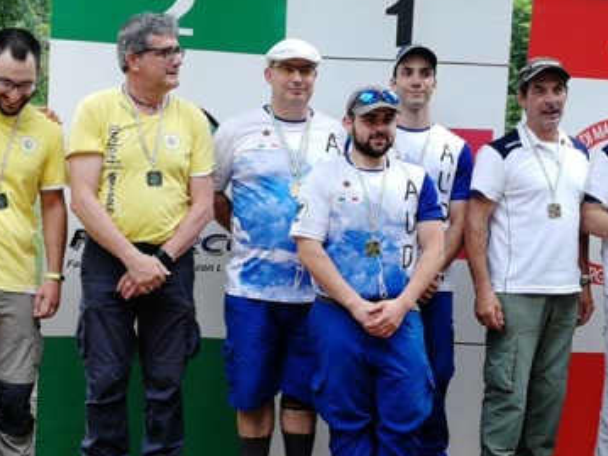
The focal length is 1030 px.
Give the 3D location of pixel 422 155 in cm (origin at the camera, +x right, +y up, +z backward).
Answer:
(54, 33, -466)

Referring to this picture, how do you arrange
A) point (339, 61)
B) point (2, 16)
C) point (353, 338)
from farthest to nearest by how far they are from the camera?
point (2, 16)
point (339, 61)
point (353, 338)

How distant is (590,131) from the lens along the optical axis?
17.1 feet

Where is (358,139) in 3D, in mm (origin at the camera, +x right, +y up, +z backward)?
(222, 360, -4206)

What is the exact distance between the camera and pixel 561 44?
5.18 meters

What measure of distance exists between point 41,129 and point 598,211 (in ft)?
8.02

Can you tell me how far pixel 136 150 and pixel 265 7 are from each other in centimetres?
115

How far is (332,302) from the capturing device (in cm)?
421

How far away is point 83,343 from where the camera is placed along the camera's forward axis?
14.3 ft

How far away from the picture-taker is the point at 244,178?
14.8ft

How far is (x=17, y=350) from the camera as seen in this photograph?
422cm

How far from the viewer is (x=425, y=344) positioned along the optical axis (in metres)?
4.68

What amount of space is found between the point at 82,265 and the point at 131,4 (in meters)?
1.33

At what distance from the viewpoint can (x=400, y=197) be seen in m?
4.21

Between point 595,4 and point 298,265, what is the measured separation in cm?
210

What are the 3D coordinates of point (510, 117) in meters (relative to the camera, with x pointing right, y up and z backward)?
(2.79, 1.48, -13.85)

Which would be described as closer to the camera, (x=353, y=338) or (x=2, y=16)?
(x=353, y=338)

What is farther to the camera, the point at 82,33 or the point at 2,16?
the point at 2,16

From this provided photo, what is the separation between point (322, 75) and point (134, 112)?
108cm

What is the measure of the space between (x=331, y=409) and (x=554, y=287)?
3.73ft

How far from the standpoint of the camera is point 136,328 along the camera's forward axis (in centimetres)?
458

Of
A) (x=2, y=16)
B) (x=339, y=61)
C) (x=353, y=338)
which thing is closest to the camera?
(x=353, y=338)
